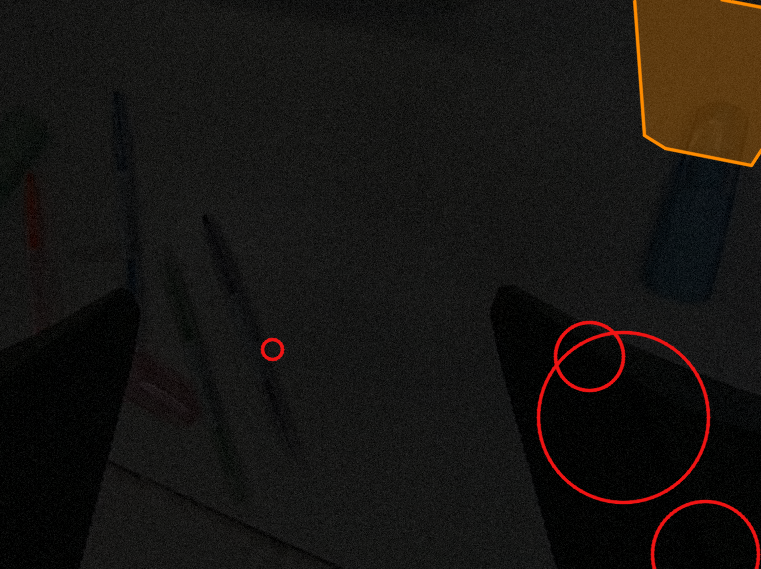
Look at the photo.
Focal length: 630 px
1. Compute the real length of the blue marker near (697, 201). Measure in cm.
Approximately 8.4 cm.
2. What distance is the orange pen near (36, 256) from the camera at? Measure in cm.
Approximately 37.1 cm.
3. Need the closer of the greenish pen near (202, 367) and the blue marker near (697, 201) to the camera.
The blue marker.
